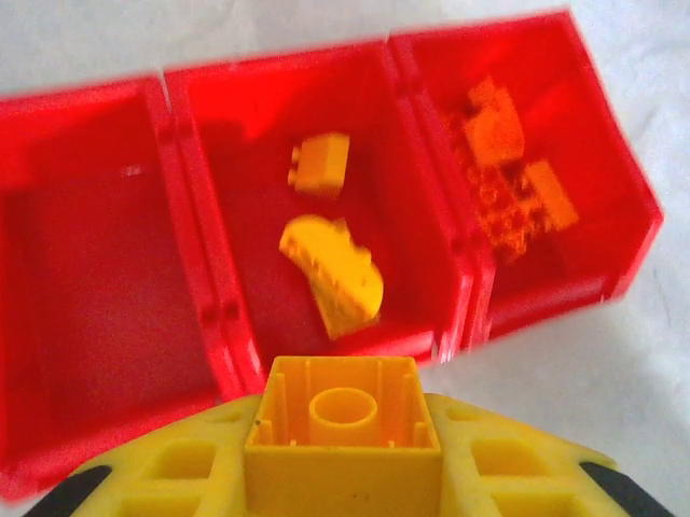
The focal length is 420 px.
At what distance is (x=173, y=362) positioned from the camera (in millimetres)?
249

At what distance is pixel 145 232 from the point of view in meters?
0.26

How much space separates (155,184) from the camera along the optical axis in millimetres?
266

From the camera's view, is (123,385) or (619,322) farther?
(619,322)

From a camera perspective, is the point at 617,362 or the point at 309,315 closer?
the point at 309,315

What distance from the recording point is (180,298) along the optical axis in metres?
0.26

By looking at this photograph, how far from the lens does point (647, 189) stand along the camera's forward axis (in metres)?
0.24

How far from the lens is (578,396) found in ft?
0.94

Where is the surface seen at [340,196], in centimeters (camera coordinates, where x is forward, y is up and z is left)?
(28.4, 4.3, -0.1)

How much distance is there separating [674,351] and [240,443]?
0.35 metres

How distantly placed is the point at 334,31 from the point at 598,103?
7.48 inches

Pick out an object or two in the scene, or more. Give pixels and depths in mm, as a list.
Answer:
- yellow lego (345, 425): 80 mm
- containers (206, 270): 189 mm

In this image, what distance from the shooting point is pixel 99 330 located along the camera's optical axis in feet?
0.81

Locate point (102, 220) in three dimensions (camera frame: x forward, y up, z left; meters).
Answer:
(0.260, 0.025, 0.146)

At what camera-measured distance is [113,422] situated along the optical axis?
0.20 m

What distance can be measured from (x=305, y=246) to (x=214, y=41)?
0.18 metres

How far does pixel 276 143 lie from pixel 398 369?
0.22 m

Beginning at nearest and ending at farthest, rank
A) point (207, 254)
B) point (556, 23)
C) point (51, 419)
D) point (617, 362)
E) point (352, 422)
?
point (352, 422), point (207, 254), point (51, 419), point (556, 23), point (617, 362)
